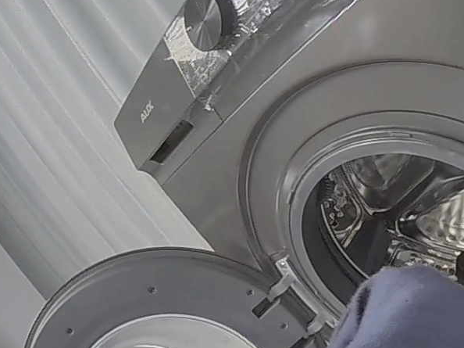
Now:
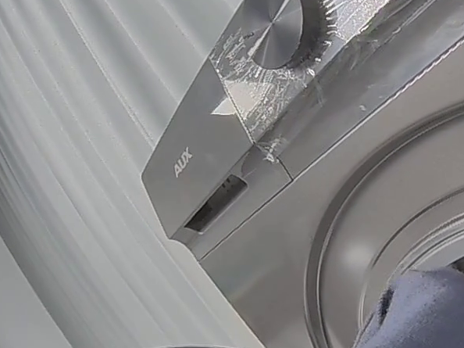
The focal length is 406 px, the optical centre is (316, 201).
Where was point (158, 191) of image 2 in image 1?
[128, 134]
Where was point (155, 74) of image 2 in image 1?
[110, 26]
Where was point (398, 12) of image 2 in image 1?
[279, 16]
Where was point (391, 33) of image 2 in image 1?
[276, 29]
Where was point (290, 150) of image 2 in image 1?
[220, 102]
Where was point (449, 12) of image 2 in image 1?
[308, 18]
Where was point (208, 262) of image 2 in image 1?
[168, 184]
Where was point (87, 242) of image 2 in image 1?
[52, 189]
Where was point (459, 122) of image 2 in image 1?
[321, 83]
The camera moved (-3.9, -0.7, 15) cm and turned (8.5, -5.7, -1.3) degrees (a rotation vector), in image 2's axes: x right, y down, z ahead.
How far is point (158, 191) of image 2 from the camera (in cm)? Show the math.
Match in image 1: (128, 134)
Lens distortion: too large to triangulate
Depth by eye ≈ 42.9 cm
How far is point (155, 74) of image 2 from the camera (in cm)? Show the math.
Match in image 1: (110, 26)
Lens distortion: too large to triangulate
Depth by eye ≈ 111.0 cm
